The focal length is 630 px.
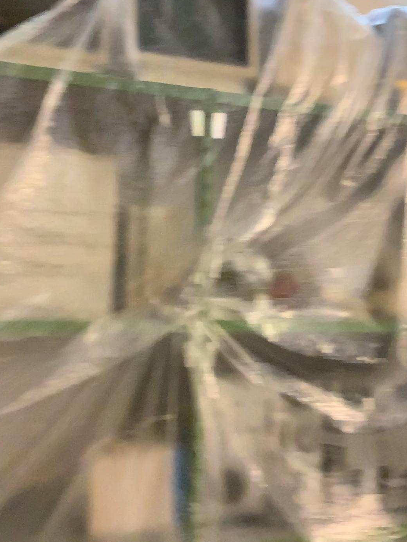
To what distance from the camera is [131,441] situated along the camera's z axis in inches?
79.1

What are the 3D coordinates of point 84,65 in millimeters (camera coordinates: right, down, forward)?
(-333, -577, 1740)

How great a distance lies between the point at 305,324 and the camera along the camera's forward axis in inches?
73.8

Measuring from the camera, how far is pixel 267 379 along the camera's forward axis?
5.97 ft

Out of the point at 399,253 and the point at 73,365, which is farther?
the point at 399,253

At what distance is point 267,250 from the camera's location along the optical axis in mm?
1810

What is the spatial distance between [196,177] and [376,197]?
57cm

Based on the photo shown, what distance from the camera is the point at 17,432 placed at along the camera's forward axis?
67.2 inches

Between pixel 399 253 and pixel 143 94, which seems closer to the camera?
pixel 143 94

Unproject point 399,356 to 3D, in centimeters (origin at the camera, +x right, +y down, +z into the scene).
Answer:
(57, 25, 186)

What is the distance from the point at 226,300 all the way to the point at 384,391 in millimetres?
535

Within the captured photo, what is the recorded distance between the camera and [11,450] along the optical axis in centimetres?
168

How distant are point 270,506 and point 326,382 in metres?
0.49

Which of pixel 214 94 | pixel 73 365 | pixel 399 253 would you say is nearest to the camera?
pixel 73 365

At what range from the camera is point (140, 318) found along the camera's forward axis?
5.67 feet

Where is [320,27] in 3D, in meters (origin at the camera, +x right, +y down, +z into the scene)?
(0.38, -0.79, 2.03)

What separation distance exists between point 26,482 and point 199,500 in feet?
1.78

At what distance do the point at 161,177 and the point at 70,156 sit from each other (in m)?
0.25

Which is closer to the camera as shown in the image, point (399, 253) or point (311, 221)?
point (311, 221)

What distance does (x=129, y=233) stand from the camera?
174 centimetres

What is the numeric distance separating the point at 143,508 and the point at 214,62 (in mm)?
1370

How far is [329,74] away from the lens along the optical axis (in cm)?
198

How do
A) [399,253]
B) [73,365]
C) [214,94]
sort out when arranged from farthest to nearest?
1. [399,253]
2. [214,94]
3. [73,365]
